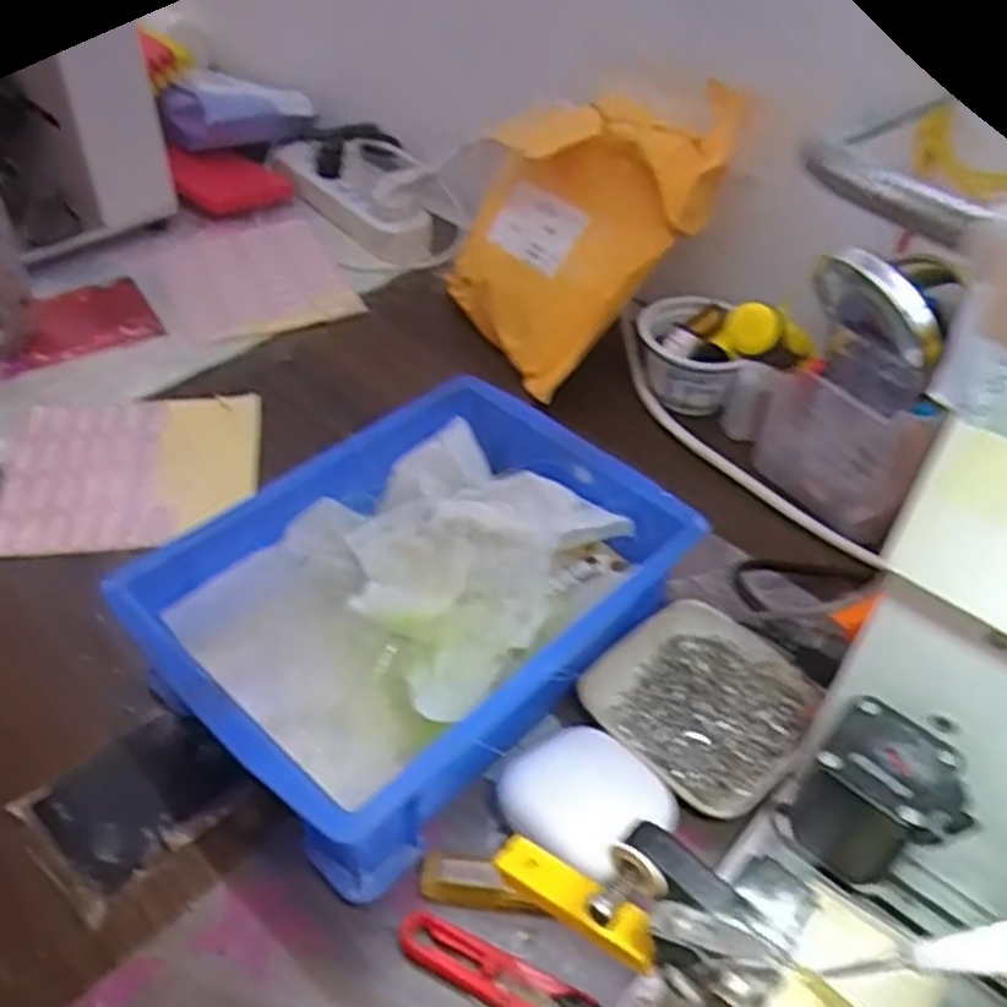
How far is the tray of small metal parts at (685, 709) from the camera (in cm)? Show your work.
Endpoints: (629, 632), (787, 775)
Real span: about 10.6 cm
Span in the image = sqrt((787 - 629)^2 + (775 - 632)^2) = 213 px
Focal length: about 910 px
Depth = focal length * real span / span in the image = 910 * 10.6 / 213 = 45.3 cm
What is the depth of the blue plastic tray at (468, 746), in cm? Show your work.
Endpoints: (672, 493), (309, 860)
Real span: about 26.3 cm
Span in the image = sqrt((672 - 309)^2 + (860 - 493)^2) = 516 px
Depth = focal length * real span / span in the image = 910 * 26.3 / 516 = 46.4 cm
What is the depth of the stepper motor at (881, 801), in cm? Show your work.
Endpoints: (932, 734), (837, 878)
Real span: about 6.5 cm
Span in the image = sqrt((932 - 837)^2 + (878 - 734)^2) = 173 px
Depth = focal length * real span / span in the image = 910 * 6.5 / 173 = 34.2 cm
